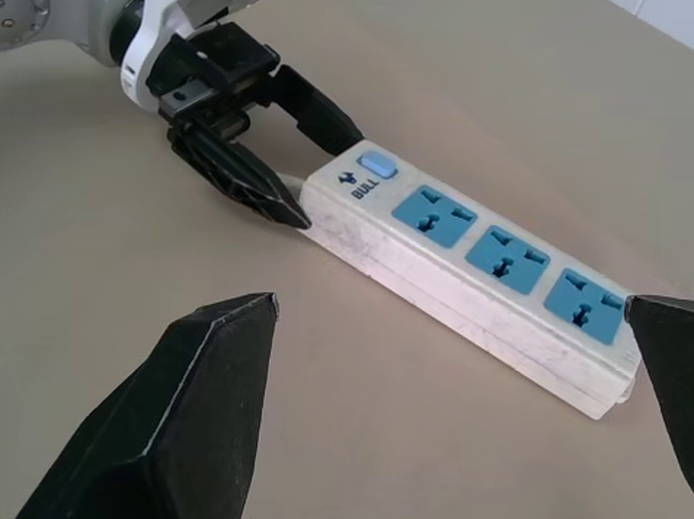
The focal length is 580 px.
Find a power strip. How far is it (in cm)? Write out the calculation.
Location: (520, 297)
Edges: (320, 170), (635, 371)
Size in pixels = √((635 - 320)² + (371 - 170)²) = 374 px
Actual size ≈ 17.6 cm
Depth = focal length · actual size / size in pixels = 580 · 17.6 / 374 = 27.3 cm
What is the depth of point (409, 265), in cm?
27.7
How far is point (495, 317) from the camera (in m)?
0.267
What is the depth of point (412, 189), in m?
0.301
